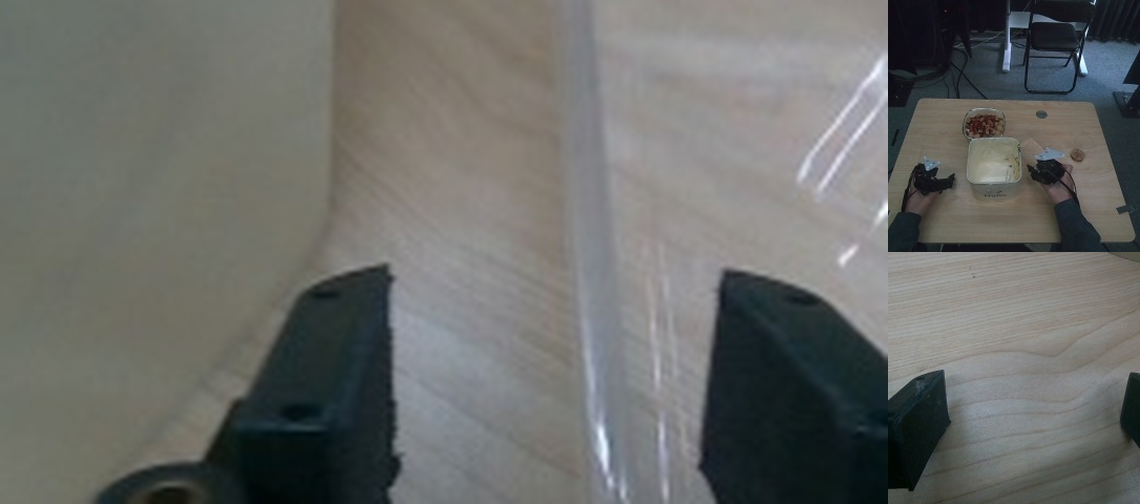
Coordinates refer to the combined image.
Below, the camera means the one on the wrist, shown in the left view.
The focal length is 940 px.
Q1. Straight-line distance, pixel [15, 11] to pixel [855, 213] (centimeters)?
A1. 17.3 cm

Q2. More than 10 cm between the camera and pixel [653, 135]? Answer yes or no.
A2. yes

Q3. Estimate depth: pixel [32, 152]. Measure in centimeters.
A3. 11.0 cm

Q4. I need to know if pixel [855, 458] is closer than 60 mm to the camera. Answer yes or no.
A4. no

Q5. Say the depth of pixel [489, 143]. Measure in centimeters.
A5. 21.2 cm

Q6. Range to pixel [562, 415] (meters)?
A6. 0.176 m

